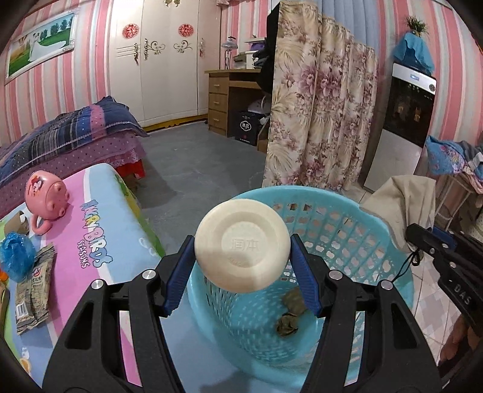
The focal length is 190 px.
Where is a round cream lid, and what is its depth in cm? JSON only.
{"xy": [242, 245], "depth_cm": 10.4}
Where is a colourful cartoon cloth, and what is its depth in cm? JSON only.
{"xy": [100, 218], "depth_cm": 20.5}
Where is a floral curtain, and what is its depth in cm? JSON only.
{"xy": [319, 115], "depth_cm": 63.6}
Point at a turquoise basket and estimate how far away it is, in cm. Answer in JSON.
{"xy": [347, 211], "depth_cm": 24.0}
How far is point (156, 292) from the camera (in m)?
0.065
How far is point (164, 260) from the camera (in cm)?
8.5
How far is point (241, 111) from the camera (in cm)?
184.1
